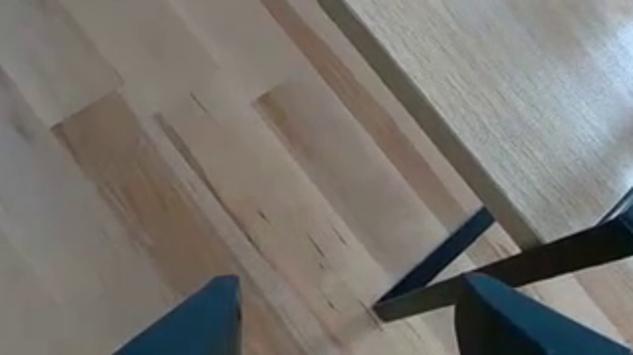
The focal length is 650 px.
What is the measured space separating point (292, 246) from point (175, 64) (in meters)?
0.114

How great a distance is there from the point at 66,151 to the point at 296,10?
0.151m

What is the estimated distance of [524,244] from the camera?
196mm

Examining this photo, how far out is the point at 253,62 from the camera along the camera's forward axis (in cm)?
35.3

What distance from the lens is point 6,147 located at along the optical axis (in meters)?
0.299

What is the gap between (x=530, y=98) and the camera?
0.680ft

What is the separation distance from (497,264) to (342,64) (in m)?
0.187

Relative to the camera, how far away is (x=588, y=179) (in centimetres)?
20.3

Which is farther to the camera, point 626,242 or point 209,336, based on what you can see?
point 626,242

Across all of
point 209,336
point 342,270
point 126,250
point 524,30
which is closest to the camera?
point 209,336

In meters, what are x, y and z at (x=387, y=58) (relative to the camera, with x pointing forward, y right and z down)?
(0.199, 0.022, -0.036)

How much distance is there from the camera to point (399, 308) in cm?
31.0

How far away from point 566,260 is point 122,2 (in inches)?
10.31

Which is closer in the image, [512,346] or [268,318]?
[512,346]

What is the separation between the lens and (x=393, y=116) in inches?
14.52

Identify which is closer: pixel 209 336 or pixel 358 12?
pixel 209 336

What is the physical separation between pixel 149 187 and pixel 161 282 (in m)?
0.047

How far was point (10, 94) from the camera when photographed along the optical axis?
308 mm

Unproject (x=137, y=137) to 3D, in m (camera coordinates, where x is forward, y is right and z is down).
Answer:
(0.320, -0.089, -0.020)

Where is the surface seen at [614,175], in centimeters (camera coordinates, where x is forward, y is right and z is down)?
(20.7, 9.5, -0.1)

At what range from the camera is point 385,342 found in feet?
1.067

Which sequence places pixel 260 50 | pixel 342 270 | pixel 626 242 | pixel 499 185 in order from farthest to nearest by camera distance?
1. pixel 260 50
2. pixel 342 270
3. pixel 499 185
4. pixel 626 242

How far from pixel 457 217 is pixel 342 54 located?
113 mm
